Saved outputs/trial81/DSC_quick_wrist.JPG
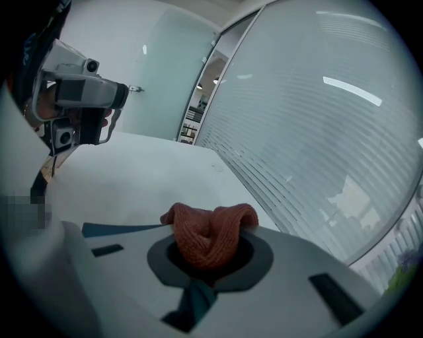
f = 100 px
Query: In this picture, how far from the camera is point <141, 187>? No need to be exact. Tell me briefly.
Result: Depth: 8 inches.
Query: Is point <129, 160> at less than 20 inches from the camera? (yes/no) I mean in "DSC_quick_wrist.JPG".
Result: Yes.
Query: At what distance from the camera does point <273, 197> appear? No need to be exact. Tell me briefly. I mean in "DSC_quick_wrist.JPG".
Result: Around 12 inches.
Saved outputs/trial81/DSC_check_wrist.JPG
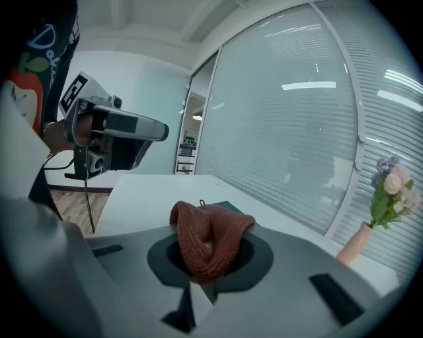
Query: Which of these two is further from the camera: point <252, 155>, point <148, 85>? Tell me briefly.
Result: Point <148, 85>, by depth.
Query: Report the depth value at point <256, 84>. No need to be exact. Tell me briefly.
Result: Close to 19 inches.
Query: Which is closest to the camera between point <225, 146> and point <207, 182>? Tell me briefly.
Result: Should be point <207, 182>.
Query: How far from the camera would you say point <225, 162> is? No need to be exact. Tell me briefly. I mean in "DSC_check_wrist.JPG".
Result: 28 inches from the camera.
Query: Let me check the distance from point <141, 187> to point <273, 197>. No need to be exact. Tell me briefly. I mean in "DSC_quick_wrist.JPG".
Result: 16 inches or so.
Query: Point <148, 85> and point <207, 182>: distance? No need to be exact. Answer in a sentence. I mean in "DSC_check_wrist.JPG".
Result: That's roughly 72 inches.
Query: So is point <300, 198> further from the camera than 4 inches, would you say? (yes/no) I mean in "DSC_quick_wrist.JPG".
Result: Yes.
